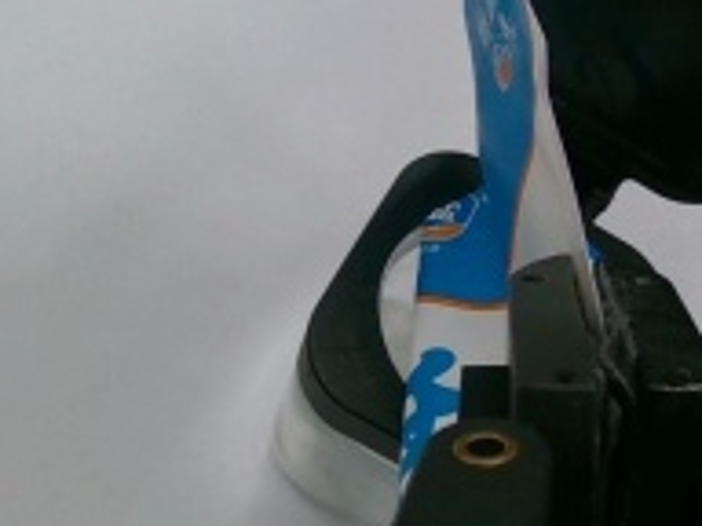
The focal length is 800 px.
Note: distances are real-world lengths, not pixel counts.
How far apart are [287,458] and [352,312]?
7.6 centimetres

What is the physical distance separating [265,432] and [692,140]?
0.469 ft

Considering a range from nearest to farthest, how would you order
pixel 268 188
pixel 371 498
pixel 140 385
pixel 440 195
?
pixel 440 195, pixel 371 498, pixel 140 385, pixel 268 188

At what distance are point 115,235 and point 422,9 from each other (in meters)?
0.155

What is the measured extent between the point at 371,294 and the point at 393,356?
0.014 meters

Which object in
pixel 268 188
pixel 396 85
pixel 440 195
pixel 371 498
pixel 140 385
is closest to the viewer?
pixel 440 195

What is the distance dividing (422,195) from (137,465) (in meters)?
0.110

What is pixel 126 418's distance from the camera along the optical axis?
23.2cm

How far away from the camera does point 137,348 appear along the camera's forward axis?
0.795ft

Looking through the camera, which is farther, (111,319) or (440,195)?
(111,319)

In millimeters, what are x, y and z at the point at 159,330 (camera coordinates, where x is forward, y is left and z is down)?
(246, 55, 20)

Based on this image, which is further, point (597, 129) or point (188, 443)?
point (188, 443)

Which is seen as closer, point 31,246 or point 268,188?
point 31,246

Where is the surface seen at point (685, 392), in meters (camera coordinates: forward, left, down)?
(0.076, -0.034, 0.013)

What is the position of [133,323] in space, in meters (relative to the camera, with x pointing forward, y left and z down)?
(0.246, 0.061, 0.018)

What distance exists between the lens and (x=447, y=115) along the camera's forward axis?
30.6cm

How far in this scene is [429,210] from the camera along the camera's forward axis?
0.602ft

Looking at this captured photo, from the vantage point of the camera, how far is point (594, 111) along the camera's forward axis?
0.608 ft

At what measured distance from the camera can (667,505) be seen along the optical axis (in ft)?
0.255

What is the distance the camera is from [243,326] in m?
0.251

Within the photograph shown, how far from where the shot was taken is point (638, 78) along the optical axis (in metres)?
0.175

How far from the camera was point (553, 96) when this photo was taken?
189 mm

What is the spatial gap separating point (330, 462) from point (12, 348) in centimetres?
9.4
